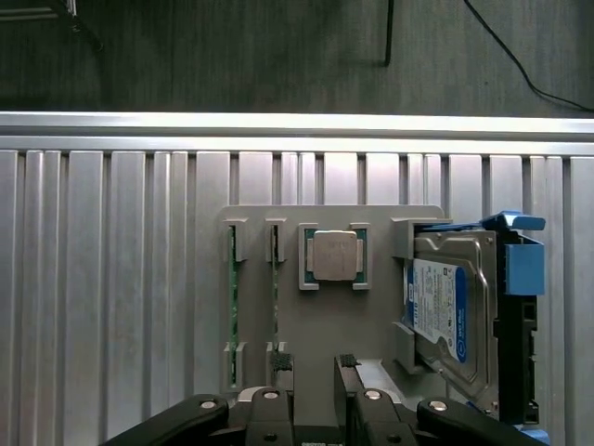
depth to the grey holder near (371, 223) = 0.337 m
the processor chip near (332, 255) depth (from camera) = 0.320 m
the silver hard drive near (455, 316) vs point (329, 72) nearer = The silver hard drive near (455, 316)
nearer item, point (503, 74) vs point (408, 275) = Point (408, 275)
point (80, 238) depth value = 0.337 m
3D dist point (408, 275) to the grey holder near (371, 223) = 0.057 m
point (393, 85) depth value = 1.223 m
